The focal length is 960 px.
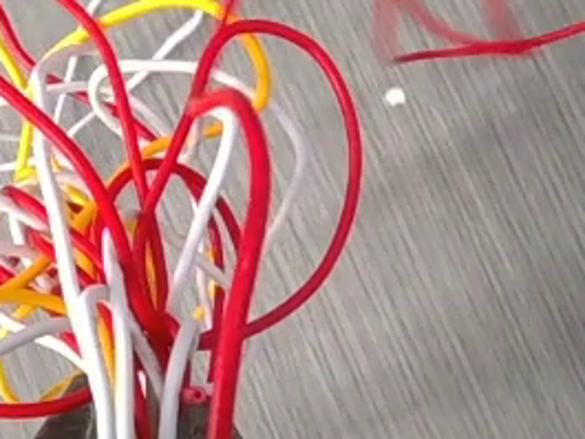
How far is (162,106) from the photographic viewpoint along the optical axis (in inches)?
11.37

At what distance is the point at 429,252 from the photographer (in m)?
0.258

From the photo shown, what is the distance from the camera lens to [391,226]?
0.263 metres

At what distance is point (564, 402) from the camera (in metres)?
0.244

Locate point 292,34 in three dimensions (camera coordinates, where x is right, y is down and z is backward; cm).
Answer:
(-0.1, -5.0, -26.9)

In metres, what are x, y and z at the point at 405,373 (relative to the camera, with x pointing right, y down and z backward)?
(0.030, 0.042, -0.263)

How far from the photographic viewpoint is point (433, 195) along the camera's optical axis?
0.257 meters

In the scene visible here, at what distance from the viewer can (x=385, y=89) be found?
262 millimetres

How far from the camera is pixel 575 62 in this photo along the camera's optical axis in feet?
0.785

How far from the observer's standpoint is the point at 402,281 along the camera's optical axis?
10.32 inches

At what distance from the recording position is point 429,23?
0.838ft

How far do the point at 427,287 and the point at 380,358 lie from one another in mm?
24

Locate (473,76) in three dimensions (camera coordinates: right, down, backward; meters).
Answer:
(0.044, -0.035, -0.251)
